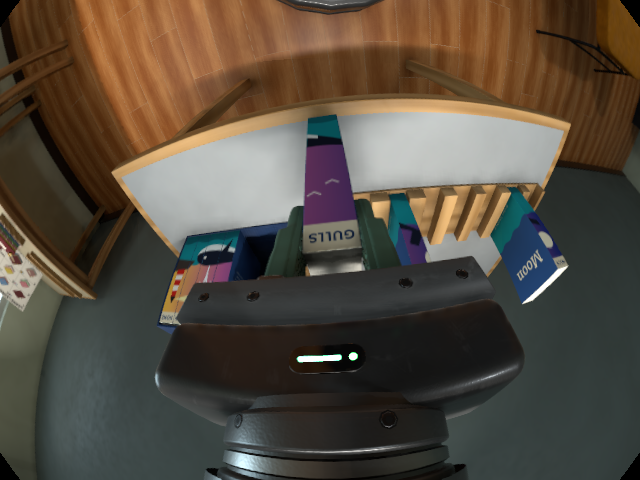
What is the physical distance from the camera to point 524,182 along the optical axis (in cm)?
30.8

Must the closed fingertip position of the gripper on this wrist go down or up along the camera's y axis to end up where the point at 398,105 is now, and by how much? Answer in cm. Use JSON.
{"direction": "up", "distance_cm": 14.4}

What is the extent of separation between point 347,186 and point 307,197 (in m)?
0.027

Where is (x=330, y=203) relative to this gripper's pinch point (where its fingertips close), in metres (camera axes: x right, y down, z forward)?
(-0.002, -0.004, -0.021)

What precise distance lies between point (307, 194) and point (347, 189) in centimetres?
2.6

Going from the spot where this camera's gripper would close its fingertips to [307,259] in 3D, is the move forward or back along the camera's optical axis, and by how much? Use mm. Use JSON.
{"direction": "back", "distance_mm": 36}

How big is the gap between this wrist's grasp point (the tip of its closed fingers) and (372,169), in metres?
0.180

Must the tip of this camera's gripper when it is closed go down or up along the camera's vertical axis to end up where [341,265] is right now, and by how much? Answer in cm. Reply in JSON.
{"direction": "down", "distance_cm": 3.3}

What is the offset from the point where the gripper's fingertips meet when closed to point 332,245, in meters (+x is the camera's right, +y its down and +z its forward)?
(-0.001, 0.021, -0.040)

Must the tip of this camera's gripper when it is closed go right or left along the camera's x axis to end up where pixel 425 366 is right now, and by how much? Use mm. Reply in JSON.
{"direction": "right", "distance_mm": 17}

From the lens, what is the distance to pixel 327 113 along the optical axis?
247mm

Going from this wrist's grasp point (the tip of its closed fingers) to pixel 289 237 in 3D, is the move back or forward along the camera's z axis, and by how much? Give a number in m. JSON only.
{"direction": "back", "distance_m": 0.038}

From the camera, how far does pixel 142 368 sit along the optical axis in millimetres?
571

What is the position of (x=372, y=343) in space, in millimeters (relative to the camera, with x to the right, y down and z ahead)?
(13, 26, 53)

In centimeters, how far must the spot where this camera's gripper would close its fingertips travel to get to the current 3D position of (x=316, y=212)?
2.6

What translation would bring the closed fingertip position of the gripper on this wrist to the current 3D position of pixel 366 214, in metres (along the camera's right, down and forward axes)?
(0.019, 0.003, -0.028)

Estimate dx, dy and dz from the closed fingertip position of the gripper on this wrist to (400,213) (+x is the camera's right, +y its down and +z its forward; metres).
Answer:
(0.103, -0.019, 0.143)

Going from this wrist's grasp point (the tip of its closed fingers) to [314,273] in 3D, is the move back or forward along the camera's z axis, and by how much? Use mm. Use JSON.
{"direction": "back", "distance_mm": 23}

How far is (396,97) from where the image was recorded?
232 millimetres

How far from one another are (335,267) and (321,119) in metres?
0.168
